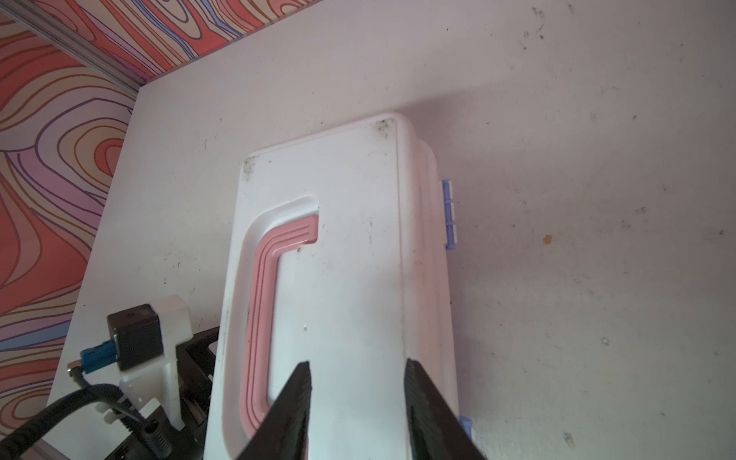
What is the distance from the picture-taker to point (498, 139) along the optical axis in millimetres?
253

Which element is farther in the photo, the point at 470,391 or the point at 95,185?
the point at 95,185

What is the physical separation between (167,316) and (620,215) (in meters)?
0.35

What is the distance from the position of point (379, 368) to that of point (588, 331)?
0.582 feet

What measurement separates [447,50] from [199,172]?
41.7cm

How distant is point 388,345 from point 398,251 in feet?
0.14

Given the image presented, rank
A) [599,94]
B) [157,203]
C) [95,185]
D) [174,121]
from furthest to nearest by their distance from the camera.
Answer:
1. [95,185]
2. [174,121]
3. [157,203]
4. [599,94]

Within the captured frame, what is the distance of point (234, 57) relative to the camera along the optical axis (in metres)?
0.49

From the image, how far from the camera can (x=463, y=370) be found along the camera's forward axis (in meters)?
0.22

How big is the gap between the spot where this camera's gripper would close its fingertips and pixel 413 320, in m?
0.04

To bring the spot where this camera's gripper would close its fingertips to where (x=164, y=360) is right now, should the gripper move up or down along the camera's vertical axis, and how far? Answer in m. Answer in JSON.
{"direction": "down", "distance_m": 0.042}

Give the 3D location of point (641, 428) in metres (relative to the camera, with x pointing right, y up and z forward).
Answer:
(0.191, -0.123, 0.170)

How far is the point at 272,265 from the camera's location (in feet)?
0.58

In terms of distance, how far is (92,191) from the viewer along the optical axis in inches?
23.69

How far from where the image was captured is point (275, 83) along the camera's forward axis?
0.42 meters

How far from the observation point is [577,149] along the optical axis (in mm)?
223

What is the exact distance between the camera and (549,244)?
0.21m

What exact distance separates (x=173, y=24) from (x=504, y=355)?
0.76 meters

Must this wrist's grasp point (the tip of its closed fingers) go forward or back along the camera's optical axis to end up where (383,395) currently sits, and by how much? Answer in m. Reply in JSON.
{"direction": "forward", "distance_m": 0.027}

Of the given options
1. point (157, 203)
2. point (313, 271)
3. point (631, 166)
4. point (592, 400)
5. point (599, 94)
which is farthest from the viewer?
point (157, 203)

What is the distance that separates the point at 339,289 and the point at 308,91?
33.2cm

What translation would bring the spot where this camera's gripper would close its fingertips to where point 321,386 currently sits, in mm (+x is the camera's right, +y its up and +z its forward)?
(-16, -27, 42)

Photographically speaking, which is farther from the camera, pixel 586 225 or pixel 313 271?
pixel 586 225

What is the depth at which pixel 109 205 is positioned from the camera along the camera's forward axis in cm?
56.2

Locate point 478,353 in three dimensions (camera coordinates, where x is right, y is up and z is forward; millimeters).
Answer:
(105, -99, 218)

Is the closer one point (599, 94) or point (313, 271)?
point (313, 271)

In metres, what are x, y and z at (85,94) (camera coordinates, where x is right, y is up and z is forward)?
(-0.622, 0.295, 0.597)
